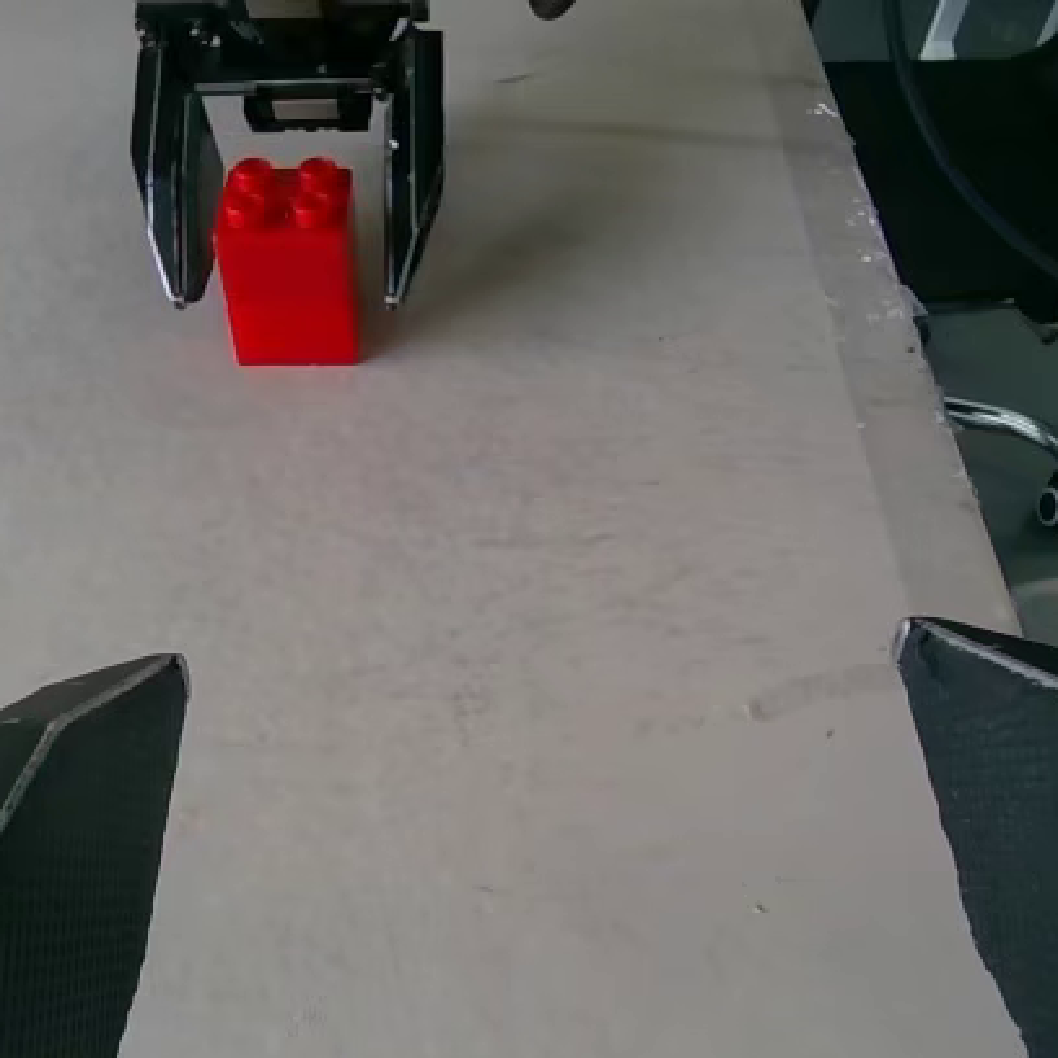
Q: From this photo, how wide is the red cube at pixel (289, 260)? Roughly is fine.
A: about 3 cm
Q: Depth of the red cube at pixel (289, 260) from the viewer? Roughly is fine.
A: about 24 cm
